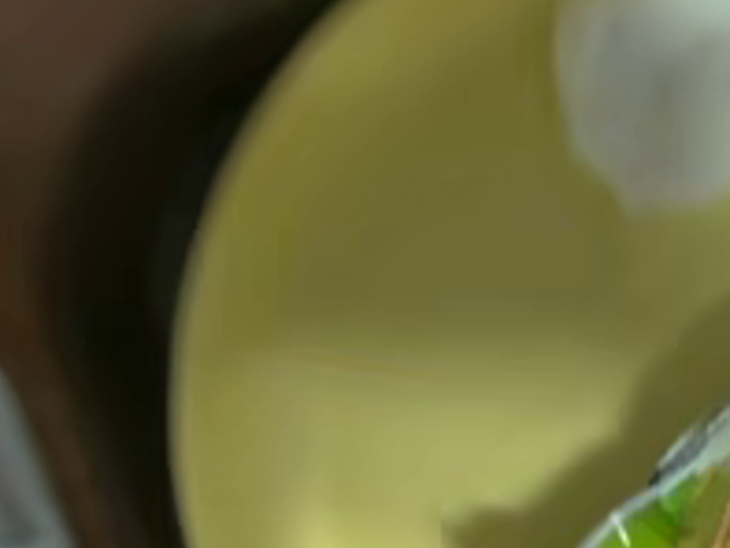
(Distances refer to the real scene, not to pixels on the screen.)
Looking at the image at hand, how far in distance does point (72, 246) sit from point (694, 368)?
11.8cm

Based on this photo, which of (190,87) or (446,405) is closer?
(446,405)

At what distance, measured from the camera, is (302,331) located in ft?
0.74

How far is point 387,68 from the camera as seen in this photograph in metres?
0.22

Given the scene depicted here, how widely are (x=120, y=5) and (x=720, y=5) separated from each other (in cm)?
11.8

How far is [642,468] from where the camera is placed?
209 millimetres

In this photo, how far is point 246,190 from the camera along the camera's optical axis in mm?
219

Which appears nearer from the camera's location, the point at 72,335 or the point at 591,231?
the point at 591,231

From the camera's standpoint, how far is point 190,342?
21.5cm

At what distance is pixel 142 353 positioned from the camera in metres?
0.24

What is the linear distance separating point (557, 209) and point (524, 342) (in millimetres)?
26

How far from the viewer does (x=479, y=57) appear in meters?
0.23

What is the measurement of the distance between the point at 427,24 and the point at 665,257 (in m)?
0.06

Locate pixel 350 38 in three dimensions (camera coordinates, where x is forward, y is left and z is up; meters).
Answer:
(0.221, 0.001, 0.041)

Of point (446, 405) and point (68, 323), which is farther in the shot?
point (68, 323)

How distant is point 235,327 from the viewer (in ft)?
0.72

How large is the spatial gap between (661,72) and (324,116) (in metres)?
0.06

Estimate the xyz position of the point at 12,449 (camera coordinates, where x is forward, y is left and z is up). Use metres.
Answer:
(0.239, 0.061, -0.032)

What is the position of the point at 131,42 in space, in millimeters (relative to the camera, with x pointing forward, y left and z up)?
(252, 42, 45)

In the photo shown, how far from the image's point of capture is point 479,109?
0.23 m

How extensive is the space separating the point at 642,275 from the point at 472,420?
41 millimetres
